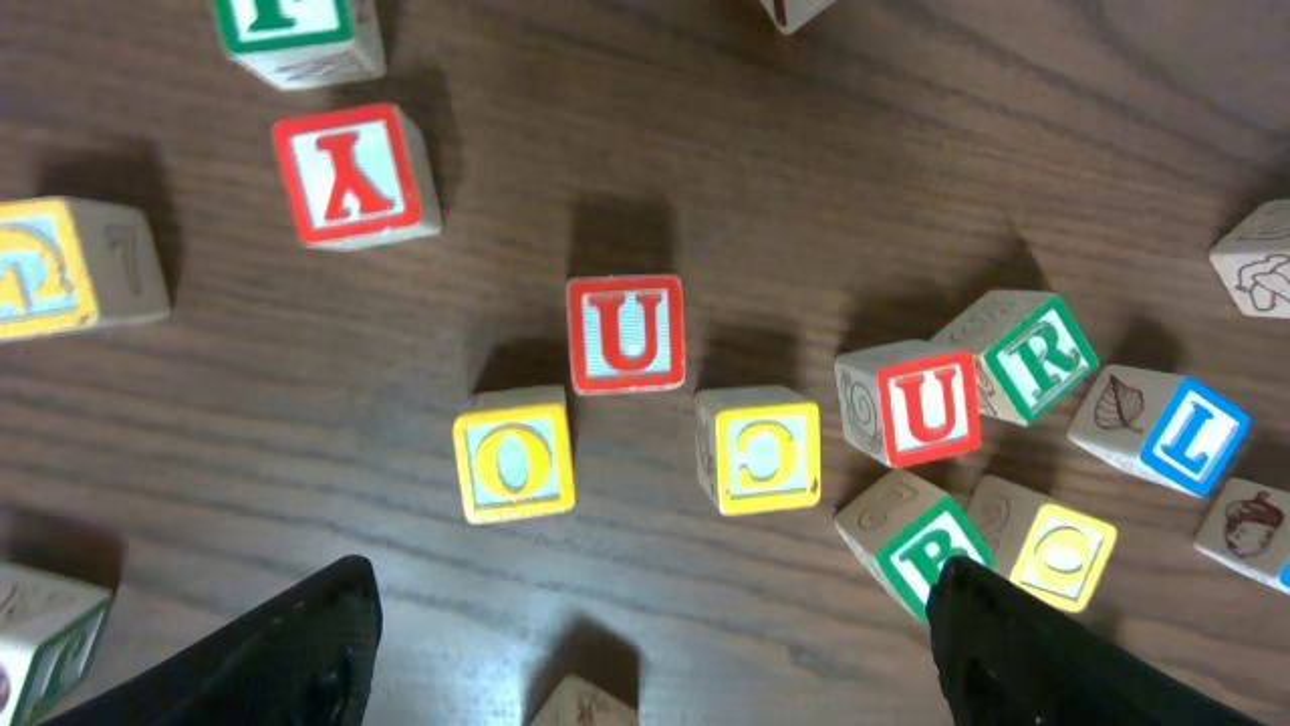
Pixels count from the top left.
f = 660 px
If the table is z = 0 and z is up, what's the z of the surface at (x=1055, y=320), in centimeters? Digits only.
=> 3.0
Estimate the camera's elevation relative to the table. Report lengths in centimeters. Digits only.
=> 20.4
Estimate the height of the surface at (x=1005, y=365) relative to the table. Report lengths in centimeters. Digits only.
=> 3.1
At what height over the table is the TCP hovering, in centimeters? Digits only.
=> 11.5
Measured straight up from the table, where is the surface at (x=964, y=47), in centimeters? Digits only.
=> 0.0
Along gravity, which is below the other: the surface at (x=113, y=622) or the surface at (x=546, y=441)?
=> surface at (x=113, y=622)
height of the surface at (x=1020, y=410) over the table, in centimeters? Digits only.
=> 3.1
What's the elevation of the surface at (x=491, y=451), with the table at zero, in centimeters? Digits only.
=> 3.1
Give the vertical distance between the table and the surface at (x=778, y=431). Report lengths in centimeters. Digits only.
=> 3.0
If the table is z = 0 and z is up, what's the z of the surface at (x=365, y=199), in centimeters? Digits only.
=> 3.1
